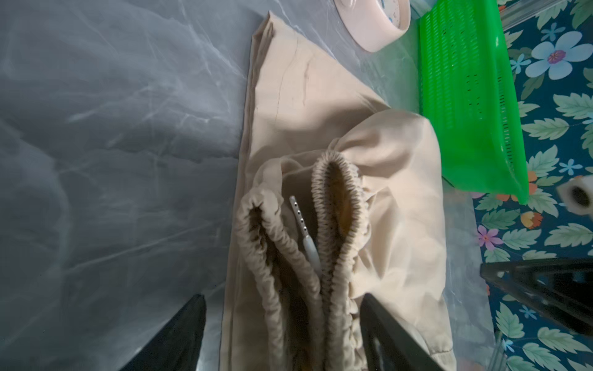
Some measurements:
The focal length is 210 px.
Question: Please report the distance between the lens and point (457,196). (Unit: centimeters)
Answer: 44.3 cm

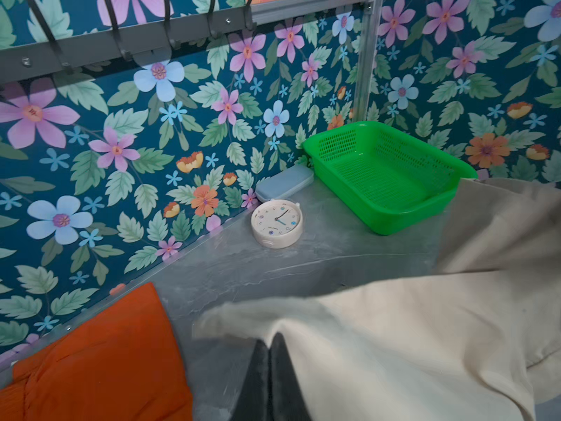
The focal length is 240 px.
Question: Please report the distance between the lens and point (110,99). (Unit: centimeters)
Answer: 38.0 cm

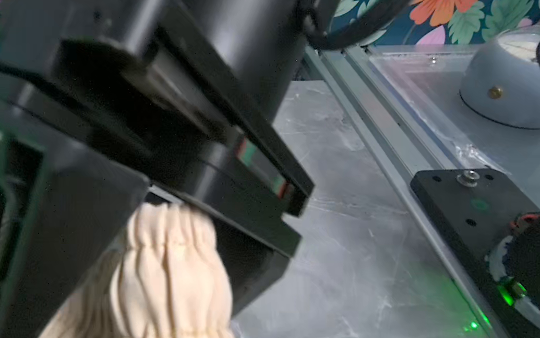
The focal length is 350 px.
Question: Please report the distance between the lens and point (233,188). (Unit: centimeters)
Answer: 8.3 cm

